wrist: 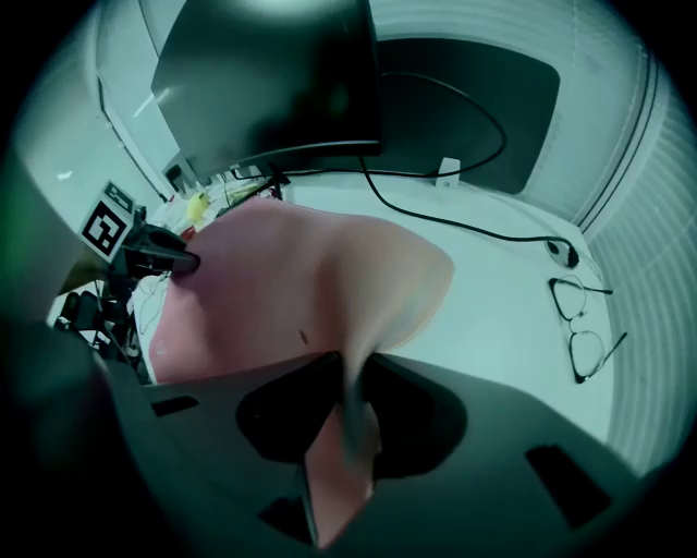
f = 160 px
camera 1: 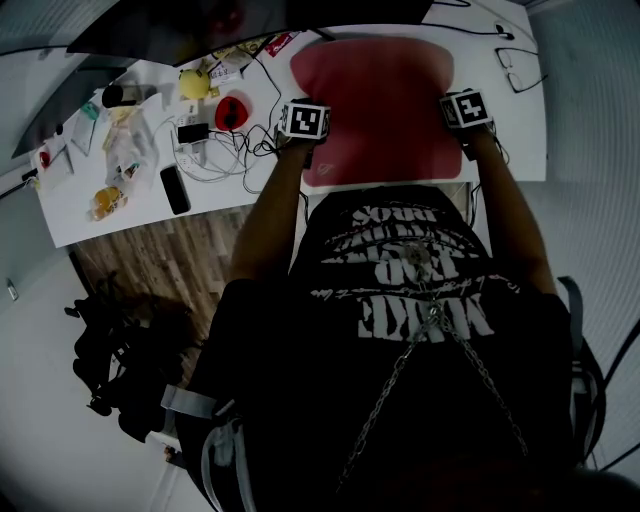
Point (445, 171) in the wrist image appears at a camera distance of twenty-five centimetres.
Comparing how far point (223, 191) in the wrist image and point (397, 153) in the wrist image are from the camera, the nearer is point (397, 153) in the wrist image.
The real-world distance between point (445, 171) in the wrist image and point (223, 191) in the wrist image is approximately sixty-eight centimetres.
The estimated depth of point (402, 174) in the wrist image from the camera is thirty-one centimetres.
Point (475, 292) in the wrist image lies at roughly sixteen centimetres from the camera.
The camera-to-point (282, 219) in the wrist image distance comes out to twenty-two centimetres.
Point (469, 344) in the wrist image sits fourteen centimetres from the camera.
